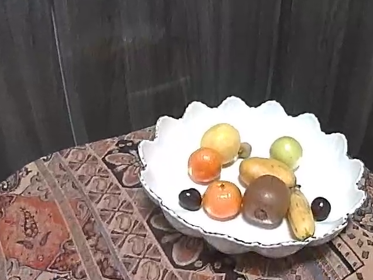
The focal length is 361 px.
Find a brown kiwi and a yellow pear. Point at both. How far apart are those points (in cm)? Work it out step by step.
Brown kiwi: at (266, 200), depth ≈ 40.2 cm
Yellow pear: at (221, 142), depth ≈ 48.4 cm
Gap across the image ≈ 8.8 cm
Depth gap = 48.4 − 40.2 = 8.2 cm
Straight-line distance = √(gap across the image² + depth gap²) = √(8.8² + 8.2²) = 12.0 cm
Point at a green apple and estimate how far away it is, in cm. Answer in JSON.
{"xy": [287, 150], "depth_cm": 48.1}
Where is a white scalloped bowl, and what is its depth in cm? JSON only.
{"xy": [342, 171], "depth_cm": 44.7}
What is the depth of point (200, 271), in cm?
38.8
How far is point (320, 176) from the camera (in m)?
0.474
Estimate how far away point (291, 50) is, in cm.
67.7
